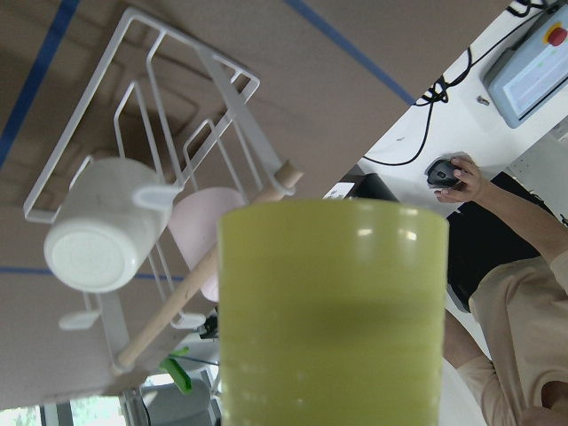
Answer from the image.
toward the yellow-green IKEA cup seen at (334, 284), the camera-relative depth direction for the rack seen at (280, 177): closer
Pushing the yellow-green IKEA cup seen at (334, 284) to the white cup seen at (101, 237) moves it, in depth from the camera, farther
Carrying the white cup seen at (101, 237) to the yellow-green IKEA cup seen at (334, 284) means a horizontal move to the right in the frame.
The rack seen at (280, 177) sits, compared with the white cup seen at (101, 237), to the right in the photo.
In image terms, the vertical direction the rack seen at (280, 177) must move to reach the yellow-green IKEA cup seen at (334, 284) is down.
